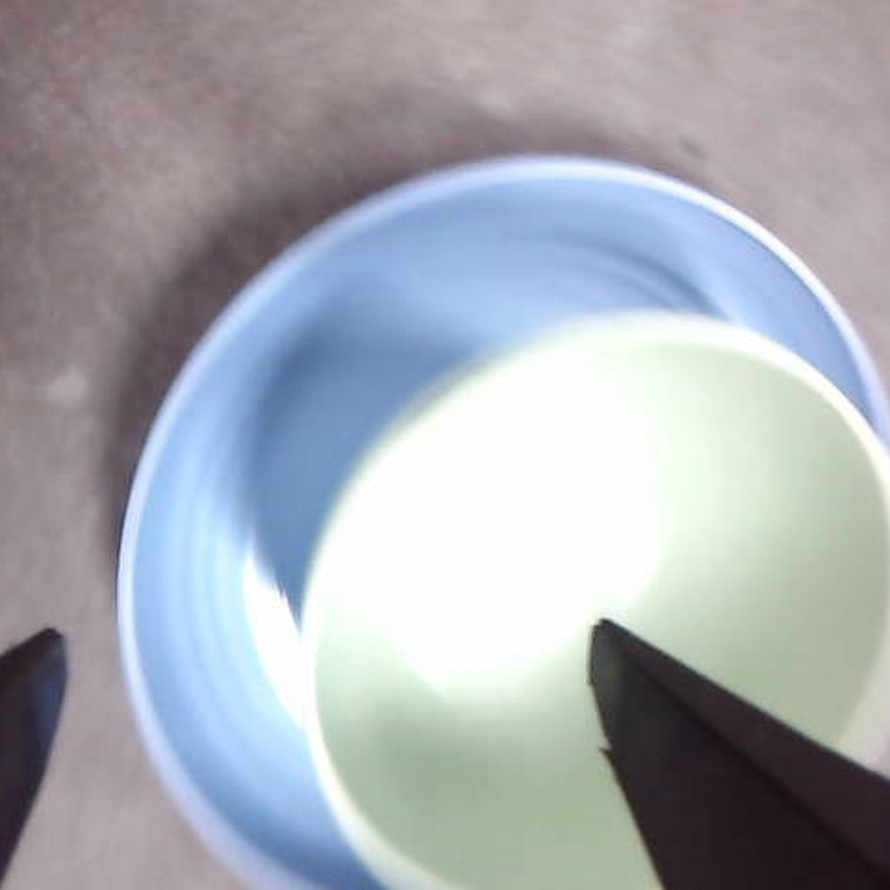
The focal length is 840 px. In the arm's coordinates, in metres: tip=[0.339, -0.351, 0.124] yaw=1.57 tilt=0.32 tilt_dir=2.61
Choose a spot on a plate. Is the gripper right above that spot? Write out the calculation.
Plate: pixel (264, 427)
Where the gripper would land: (276, 532)
Offset right in the image ≈ -0.004 m
Offset up in the image ≈ 0.027 m
Image right, in the arm's axes = (cos(yaw), sin(yaw)) = (cos(1.57), sin(1.57)) = (0.001, 1.000)
Image up, in the arm's axes = (-sin(yaw), cos(yaw)) = (-1.000, 0.001)
Move = offset right · image right + offset up · image up = -0.004 · (0.001, 1.000) + 0.027 · (-1.000, 0.001) = (-0.027, -0.004) m
New position = tip + move = (0.339, -0.351) + (-0.027, -0.004) = (0.312, -0.355) m
Distance to move = √((-0.027)² + (-0.004)²) = 0.027 m
Lined up (within 0.02 m)? 0.027 ≥ 0.02, so no
